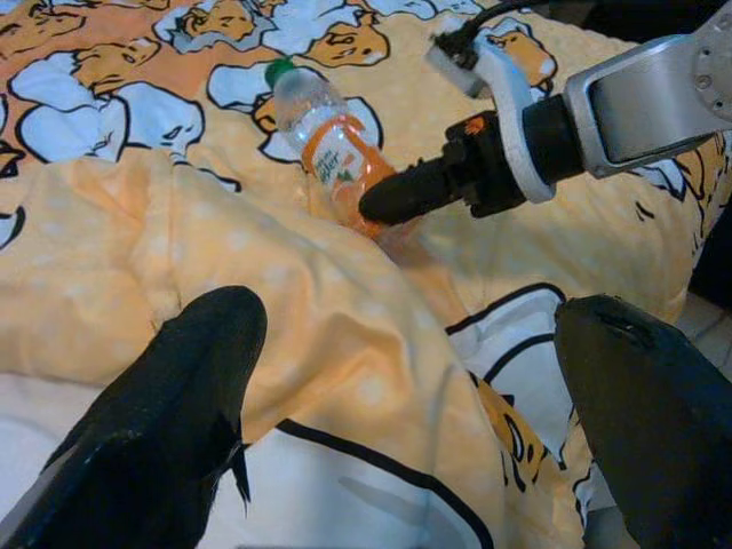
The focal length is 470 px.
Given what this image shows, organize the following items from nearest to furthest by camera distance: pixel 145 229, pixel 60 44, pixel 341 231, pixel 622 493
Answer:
pixel 622 493
pixel 145 229
pixel 341 231
pixel 60 44

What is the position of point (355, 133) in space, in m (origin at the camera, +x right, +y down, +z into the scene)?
(-0.011, -0.099, 0.325)

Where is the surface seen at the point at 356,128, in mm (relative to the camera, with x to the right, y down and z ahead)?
(-10, -103, 328)

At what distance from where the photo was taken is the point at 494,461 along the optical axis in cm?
21.3

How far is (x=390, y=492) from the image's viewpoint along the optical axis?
0.194m

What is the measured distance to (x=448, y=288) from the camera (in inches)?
13.03

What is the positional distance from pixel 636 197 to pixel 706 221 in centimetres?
15.2

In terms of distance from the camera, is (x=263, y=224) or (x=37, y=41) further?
(x=37, y=41)

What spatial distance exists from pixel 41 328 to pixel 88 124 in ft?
0.908

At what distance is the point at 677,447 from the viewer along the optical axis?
0.213 feet

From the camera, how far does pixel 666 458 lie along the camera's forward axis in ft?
0.221

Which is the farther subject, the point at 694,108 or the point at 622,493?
the point at 694,108

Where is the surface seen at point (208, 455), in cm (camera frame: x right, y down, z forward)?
(-2.6, 2.8, 7.3)

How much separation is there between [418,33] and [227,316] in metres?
0.615

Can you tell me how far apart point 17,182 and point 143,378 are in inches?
16.21

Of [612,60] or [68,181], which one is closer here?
[612,60]

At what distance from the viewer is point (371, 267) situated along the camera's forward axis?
0.783 ft

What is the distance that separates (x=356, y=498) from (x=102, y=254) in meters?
0.202

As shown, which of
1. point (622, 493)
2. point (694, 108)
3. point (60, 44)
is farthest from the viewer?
point (60, 44)

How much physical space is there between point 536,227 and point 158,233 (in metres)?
0.285

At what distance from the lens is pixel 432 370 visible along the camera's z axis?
0.203 m

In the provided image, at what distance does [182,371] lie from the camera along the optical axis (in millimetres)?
68

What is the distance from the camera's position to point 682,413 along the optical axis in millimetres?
64
